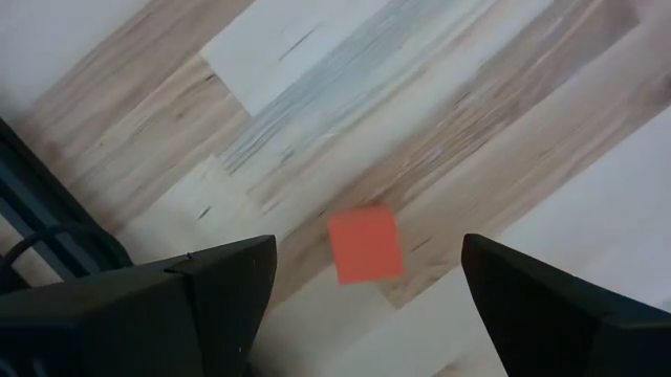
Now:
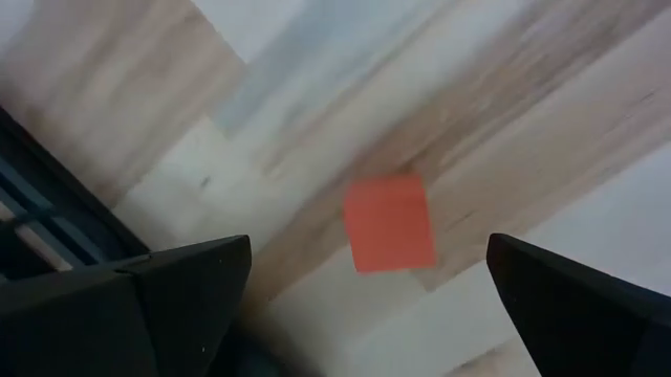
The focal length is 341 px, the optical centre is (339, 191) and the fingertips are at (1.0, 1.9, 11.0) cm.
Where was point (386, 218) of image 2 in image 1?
[364, 236]
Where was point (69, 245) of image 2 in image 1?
[70, 265]
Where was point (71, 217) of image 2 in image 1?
[77, 235]
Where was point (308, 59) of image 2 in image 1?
[303, 114]
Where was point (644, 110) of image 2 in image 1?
[544, 162]
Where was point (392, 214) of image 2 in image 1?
[369, 232]
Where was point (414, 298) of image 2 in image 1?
[385, 315]
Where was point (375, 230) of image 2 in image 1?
[356, 246]
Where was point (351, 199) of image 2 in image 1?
[337, 223]
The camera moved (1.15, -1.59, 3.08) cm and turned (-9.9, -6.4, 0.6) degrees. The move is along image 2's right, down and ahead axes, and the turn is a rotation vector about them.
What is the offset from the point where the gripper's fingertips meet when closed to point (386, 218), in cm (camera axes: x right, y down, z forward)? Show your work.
Same point in image 1: (364, 236)
Lens distortion: small
Corrected for the turn = (364, 236) rotated by (9.9, 6.4, -0.6) degrees = (403, 177)
Parallax in y = 177 - 218 = -41 px
Pixels from centre = 177 - 191 = -14 px
Depth = (focal length * move down - pixels from centre * move ahead) / parallax = (341 * (-1.59) - (-14) * 3.08) / (-41) = (-542.19 - (-43.12)) / (-41) = -499.07 / (-41) = 12.2 cm
Right of the camera = (x - centre x) * depth / focal length = (386 - 339) * 12.2 / 341 = 1.7 cm
Down from the camera = (y - centre y) * depth / focal length = (218 - 191) * 12.2 / 341 = 1.0 cm
Offset = (right, down, depth) - fingertips = (1.7, 1.0, 12.2) - (1.0, 1.9, 11.0) = (0.7, -0.9, 1.2) cm
Between the fingers? maybe
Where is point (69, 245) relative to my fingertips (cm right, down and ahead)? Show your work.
Same point in image 1: (70, 265)
Lens distortion: small
Corrected for the turn = (70, 265) rotated by (9.9, 6.4, -0.6) degrees = (132, 204)
Parallax in x = 132 - 69 = 63 px
Pixels from centre = 132 - 339 = -207 px
Depth = (focal length * move right - pixels from centre * move ahead) / parallax = (341 * 1.15 - (-207) * 3.08) / 63 = (392.15 - (-637.56)) / 63 = 1029.71 / 63 = 16.3 cm
Right of the camera: about -13.1 cm
Down from the camera: about 2.6 cm
Offset = (right, down, depth) - fingertips = (-13.1, 2.6, 16.3) - (1.0, 1.9, 11.0) = (-14.1, 0.7, 5.3) cm
Between the fingers? no
